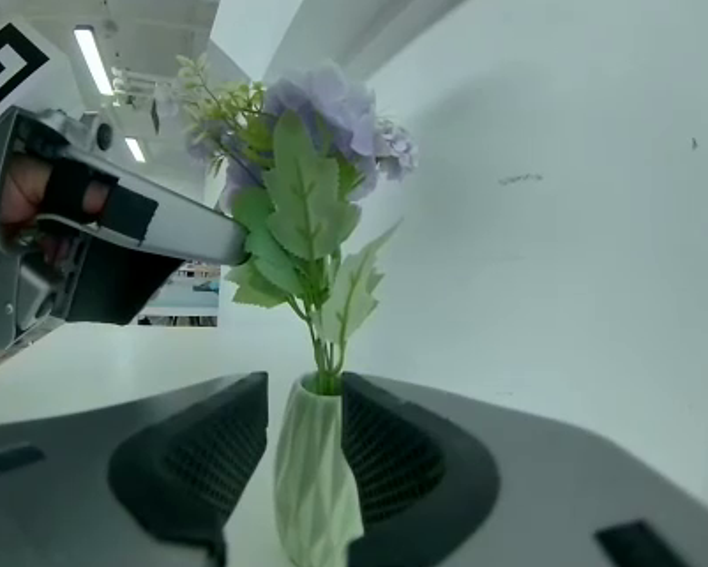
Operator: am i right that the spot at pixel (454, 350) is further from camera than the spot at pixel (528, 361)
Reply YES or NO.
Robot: YES.
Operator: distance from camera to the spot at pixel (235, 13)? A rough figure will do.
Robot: 46 cm.
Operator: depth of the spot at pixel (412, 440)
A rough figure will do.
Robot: 8 cm.
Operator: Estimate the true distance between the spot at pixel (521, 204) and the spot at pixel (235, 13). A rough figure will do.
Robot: 84 cm.
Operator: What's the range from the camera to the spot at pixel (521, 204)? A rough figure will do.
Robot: 27 cm.
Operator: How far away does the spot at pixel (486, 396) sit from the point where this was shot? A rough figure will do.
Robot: 30 cm.
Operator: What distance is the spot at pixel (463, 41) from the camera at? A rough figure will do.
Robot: 28 cm.
